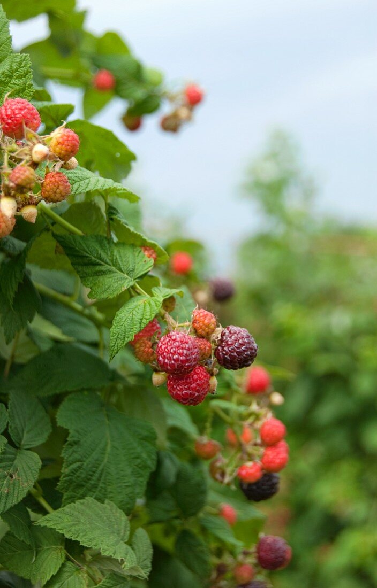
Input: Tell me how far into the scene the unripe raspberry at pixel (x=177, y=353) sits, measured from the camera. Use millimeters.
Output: Around 360 millimeters.
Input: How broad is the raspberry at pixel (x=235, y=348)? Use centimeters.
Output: My estimate is 1.5 centimeters.
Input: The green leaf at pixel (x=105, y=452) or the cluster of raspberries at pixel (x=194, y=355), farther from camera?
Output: The green leaf is farther.
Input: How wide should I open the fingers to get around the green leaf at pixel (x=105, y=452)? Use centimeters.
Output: Just about 4.3 centimeters.
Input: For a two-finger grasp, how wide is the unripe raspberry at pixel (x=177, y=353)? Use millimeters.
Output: It measures about 15 millimeters.
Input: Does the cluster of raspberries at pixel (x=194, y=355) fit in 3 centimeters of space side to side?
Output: no
